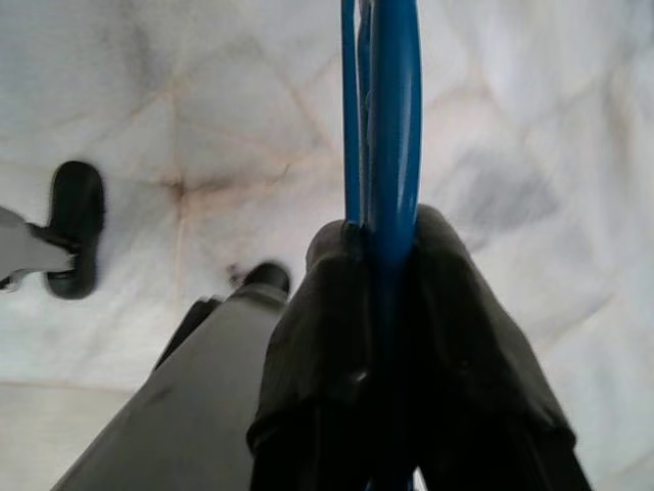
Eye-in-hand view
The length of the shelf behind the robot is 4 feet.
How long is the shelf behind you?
The shelf behind me is 4 feet long.

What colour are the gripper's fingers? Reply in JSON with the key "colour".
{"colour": "black"}

Distance of the pale marble floor seen at x=531, y=114 from camera < 370 mm?
no

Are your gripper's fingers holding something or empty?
Holding something

How far away does the spot at pixel x=487, y=130 sit from the point where this was shot? Measure in mm.
roughly 642 mm

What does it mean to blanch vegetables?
Boil briefly, then cool in ice water

Estimate, in the real 3D scene, the distance from the spot at pixel x=11, y=232 to the pale marble floor seen at x=531, y=114. Measure in mm.
roughly 725 mm

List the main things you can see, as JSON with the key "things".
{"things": ["gripper fingers", "glossy blue object", "marble-patterned floor", "dark shoe or foot-like shape", "grey bar-like shape"]}

Which is nearer in depth, the spot at pixel x=11, y=232 or the spot at pixel x=146, y=321?
the spot at pixel x=11, y=232

